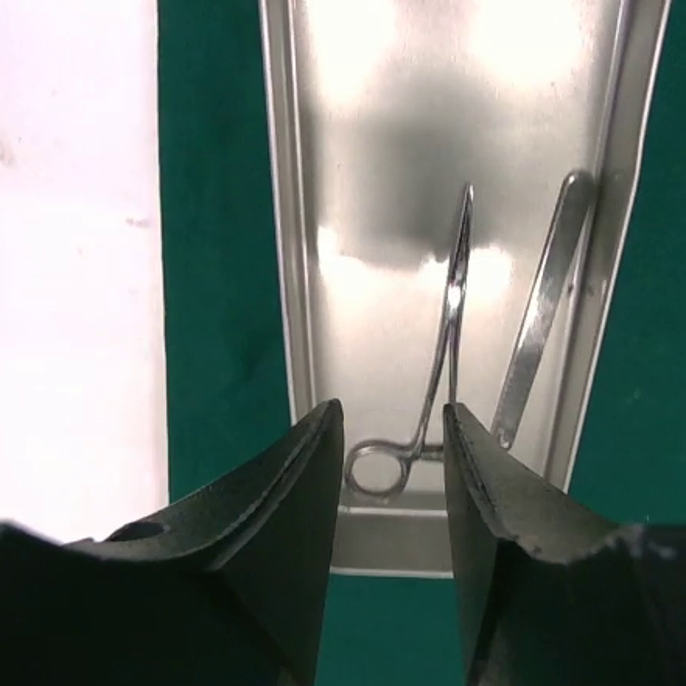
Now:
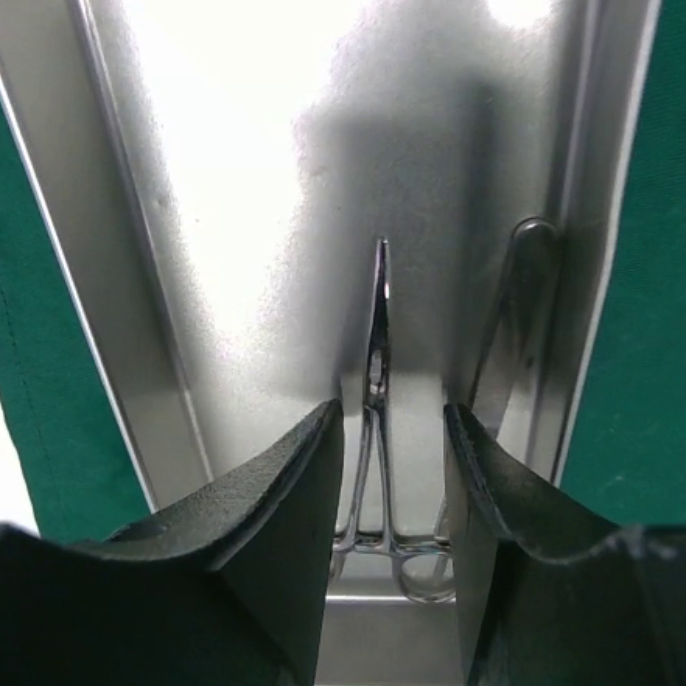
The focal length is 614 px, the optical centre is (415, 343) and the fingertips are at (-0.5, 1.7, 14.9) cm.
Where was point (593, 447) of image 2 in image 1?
[616, 365]
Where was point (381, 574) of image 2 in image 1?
[437, 486]
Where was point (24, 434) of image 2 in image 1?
[175, 336]
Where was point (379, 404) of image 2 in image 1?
[454, 315]
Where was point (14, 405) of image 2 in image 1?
[174, 310]
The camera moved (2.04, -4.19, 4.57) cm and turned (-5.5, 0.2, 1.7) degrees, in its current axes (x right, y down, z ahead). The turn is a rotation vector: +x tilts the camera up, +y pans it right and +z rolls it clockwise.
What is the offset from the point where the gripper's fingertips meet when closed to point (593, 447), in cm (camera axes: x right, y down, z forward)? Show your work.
In image 1: (616, 365)
Lens distortion: small
With the camera's turn undone = (616, 365) rotated by (5.5, -0.2, -1.7) degrees = (614, 300)
Shift in y = 300 - 447 = -147 px
Pixels from centre = 300 - 343 = -43 px
Depth = (focal length * move down - pixels from centre * move ahead) / shift = (614 * (-4.19) - (-43) * 4.57) / (-147) = (-2572.66 - (-196.51)) / (-147) = -2376.15 / (-147) = 16.2 cm
Right of the camera = (x - centre x) * depth / focal length = (593 - 415) * 16.2 / 614 = 4.7 cm
Down from the camera = (y - centre y) * depth / focal length = (447 - 343) * 16.2 / 614 = 2.7 cm
From the fingertips = (right, down, depth) - fingertips = (4.7, 2.7, 16.2) - (-0.5, 1.7, 14.9) = (5.2, 1.0, 1.3) cm
If I closed now, would that point be between the fingertips? no
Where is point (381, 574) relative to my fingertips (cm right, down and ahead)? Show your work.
In image 1: (437, 486)
Lens distortion: small
With the camera's turn undone = (437, 486) rotated by (5.5, -0.2, -1.7) degrees = (438, 424)
Shift in y = 424 - 574 = -150 px
Pixels from centre = 424 - 343 = 81 px
Depth = (focal length * move down - pixels from centre * move ahead) / shift = (614 * (-4.19) - 81 * 4.57) / (-150) = (-2572.66 - 370.17) / (-150) = -2942.83 / (-150) = 19.6 cm
Right of the camera = (x - centre x) * depth / focal length = (381 - 415) * 19.6 / 614 = -1.1 cm
Down from the camera = (y - centre y) * depth / focal length = (574 - 343) * 19.6 / 614 = 7.4 cm
From the fingertips = (right, down, depth) - fingertips = (-1.1, 7.4, 19.6) - (-0.5, 1.7, 14.9) = (-0.6, 5.7, 4.7) cm
If I closed now, would that point be between the fingertips? no
